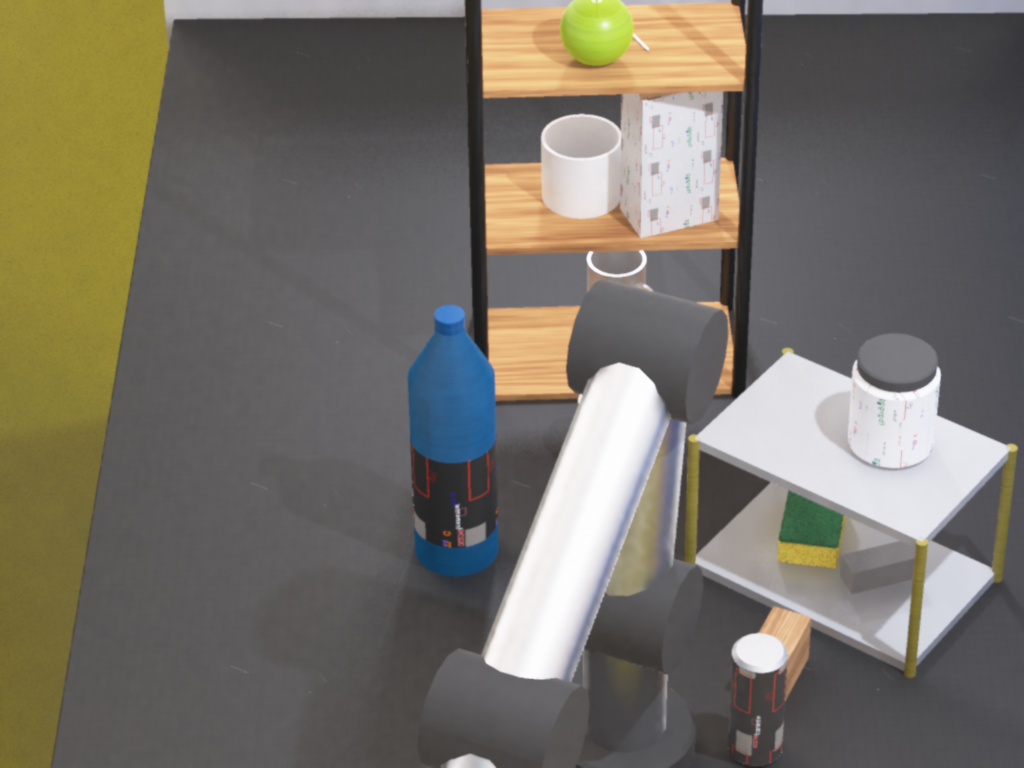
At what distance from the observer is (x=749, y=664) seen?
117.14 inches

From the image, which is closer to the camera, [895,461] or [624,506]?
[624,506]

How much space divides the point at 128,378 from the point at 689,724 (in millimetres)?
844

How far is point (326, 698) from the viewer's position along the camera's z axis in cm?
313.6

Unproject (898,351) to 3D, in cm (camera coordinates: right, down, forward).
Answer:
(38.0, -3.2, 309.2)

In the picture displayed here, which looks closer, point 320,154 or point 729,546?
point 729,546

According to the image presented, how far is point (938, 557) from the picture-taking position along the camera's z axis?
3.271m

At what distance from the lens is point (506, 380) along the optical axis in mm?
3513

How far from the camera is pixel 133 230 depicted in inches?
192.14

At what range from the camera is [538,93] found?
3.243 metres

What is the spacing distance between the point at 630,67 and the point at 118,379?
27.71 inches

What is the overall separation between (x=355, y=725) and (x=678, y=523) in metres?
0.445

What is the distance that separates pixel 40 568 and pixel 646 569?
1585mm

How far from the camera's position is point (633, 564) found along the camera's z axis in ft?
9.466

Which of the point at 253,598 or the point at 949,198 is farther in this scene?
the point at 949,198

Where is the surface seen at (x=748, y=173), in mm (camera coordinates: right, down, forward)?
(249, -221, 3305)

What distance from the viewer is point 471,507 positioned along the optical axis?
321.9 cm
